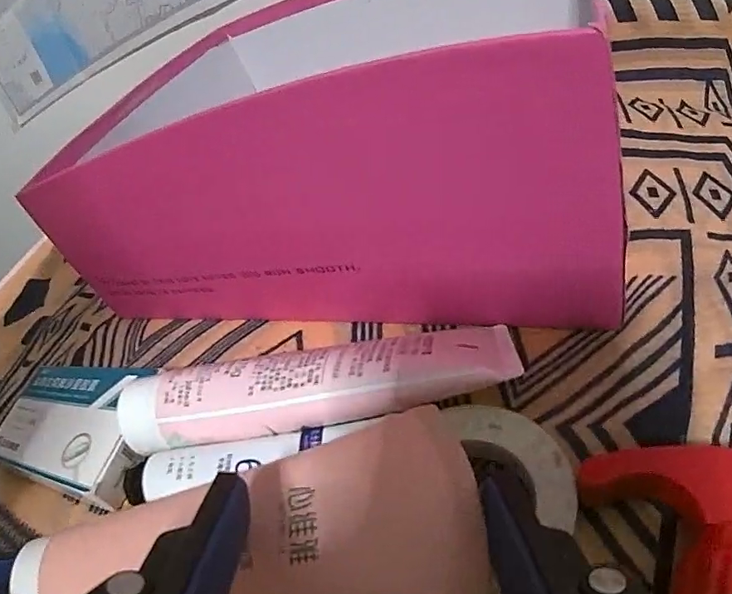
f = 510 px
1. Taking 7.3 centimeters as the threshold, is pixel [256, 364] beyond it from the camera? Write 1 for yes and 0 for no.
1
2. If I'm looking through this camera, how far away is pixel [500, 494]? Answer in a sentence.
In camera coordinates, pixel [500, 494] has a depth of 10.0 centimeters.
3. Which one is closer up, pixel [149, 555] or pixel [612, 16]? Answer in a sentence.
In the depth comparison of pixel [149, 555] and pixel [612, 16], the closer one is pixel [149, 555].
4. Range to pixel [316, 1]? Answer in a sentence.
The picture puts pixel [316, 1] at a depth of 34.0 centimeters.
